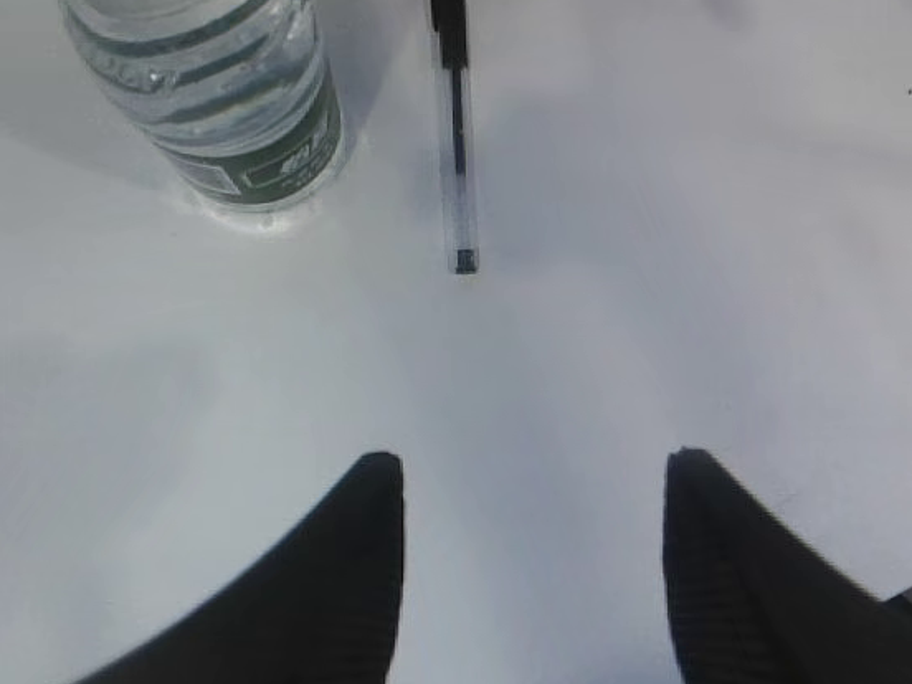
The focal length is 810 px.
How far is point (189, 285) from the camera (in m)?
0.301
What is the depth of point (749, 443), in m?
0.324
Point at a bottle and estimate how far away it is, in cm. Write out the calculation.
Pixel: (217, 68)
Edge pixels: (100, 82), (319, 32)
Apparent size = √((319 − 100)² + (82 − 32)²) = 225 px
Actual size ≈ 5.5 cm
Depth = focal length × actual size / apparent size = 810 × 5.5 / 225 = 19.8 cm
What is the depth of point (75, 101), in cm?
30.4
